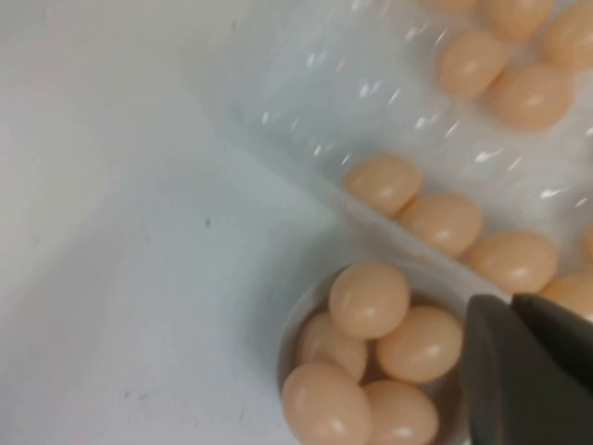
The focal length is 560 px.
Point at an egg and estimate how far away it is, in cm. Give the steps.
Pixel: (326, 408)
Edge pixels: (283, 404), (369, 404)
Span in the image = 369 - 283 = 86 px
Physical span ≈ 4.7 cm
Depth = focal length · physical span / span in the image = 560 · 4.7 / 86 = 30.6 cm
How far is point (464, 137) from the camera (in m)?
0.394
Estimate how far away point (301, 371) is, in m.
0.307
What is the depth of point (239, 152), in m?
0.427
